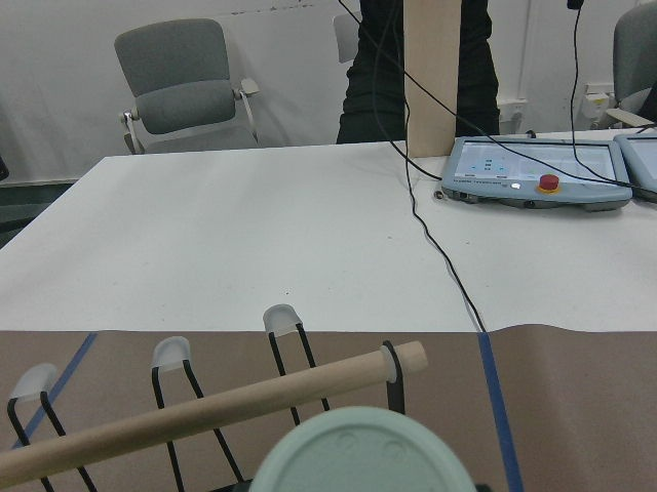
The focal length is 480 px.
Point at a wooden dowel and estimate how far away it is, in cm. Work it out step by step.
Position in the image: (124, 436)
Edge pixels: (187, 402), (196, 432)
Size in pixels = √((196 - 187)² + (432 - 402)²) = 31 px
Actual size ≈ 1.3 cm
Distance from the camera = focal length × actual size / size in pixels = 480 × 1.3 / 31 = 20.1 cm
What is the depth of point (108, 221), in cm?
92.2
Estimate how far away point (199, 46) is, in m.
2.033
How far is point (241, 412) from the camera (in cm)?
20.3
